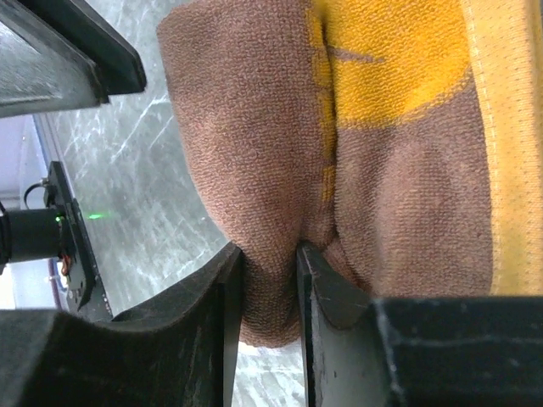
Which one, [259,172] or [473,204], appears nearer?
[473,204]

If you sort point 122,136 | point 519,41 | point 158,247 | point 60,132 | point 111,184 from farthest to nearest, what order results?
point 60,132, point 111,184, point 122,136, point 158,247, point 519,41

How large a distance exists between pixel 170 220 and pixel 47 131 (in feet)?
1.28

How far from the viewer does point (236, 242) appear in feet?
0.43

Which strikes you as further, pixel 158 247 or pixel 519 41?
pixel 158 247

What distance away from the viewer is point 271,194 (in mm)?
127

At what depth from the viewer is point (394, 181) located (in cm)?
12.2

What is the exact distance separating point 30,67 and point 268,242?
0.09m

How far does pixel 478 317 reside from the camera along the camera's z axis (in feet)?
0.11

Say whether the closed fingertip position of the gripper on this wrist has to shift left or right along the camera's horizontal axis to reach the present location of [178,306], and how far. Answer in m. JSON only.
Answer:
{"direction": "left", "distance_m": 0.020}

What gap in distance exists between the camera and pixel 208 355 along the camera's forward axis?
0.08 meters

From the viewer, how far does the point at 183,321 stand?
0.218 ft

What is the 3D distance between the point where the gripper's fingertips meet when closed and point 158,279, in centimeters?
18.6

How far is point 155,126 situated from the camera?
0.29m

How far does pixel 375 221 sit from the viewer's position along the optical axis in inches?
5.08

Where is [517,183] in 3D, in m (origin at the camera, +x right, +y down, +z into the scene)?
(0.063, -0.005, 0.091)

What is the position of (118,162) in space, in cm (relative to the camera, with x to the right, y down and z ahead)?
(-14.6, -3.9, 35.6)

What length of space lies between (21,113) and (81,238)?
353 mm

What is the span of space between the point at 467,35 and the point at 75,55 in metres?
0.11

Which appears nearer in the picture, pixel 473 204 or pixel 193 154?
pixel 473 204

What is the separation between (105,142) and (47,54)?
0.943ft

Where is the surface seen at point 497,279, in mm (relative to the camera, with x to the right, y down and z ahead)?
(61, 20, 96)

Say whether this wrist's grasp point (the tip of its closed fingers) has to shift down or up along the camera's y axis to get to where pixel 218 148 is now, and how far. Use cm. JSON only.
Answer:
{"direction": "up", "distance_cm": 3.7}

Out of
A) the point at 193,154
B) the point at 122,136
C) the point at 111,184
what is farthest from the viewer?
the point at 111,184

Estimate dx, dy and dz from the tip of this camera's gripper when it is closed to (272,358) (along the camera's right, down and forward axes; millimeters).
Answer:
(0, 67, 54)

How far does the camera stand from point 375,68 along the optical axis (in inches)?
4.87

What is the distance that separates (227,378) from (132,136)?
27.6 cm
